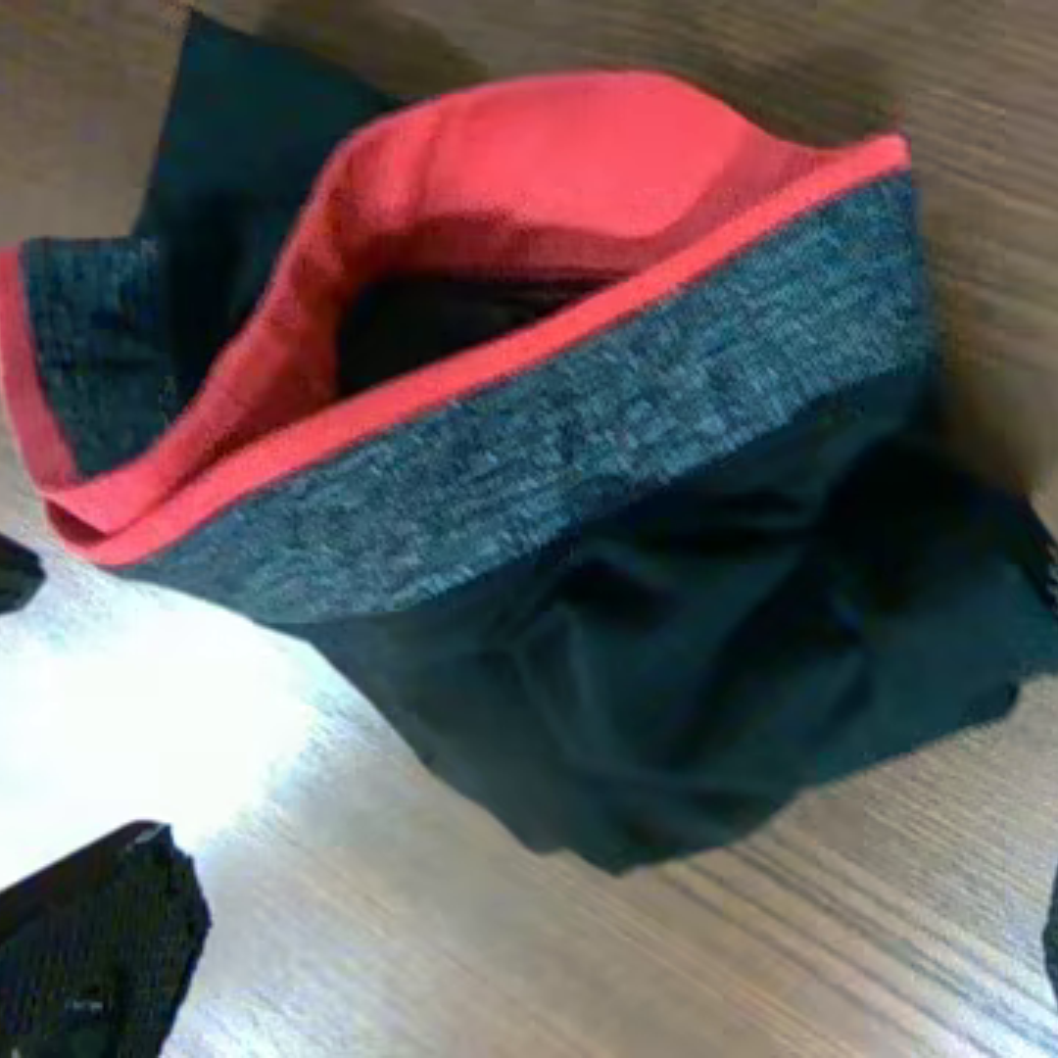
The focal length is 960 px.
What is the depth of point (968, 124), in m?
0.220
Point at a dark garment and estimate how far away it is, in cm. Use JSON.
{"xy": [665, 586], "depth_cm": 21.2}
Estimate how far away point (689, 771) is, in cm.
21.7
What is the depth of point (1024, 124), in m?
0.215
